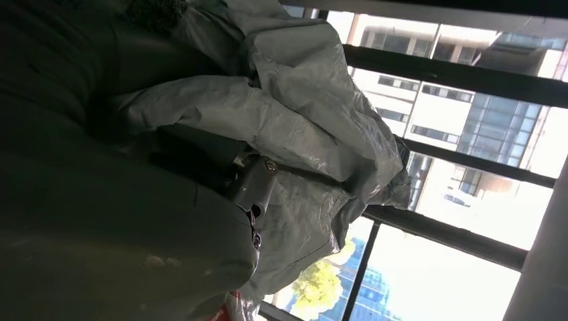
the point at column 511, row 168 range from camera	1.98 m
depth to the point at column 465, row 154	2.12 m
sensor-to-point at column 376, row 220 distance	2.35 m
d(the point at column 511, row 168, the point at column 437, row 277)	0.96 m
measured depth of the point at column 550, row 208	1.74 m
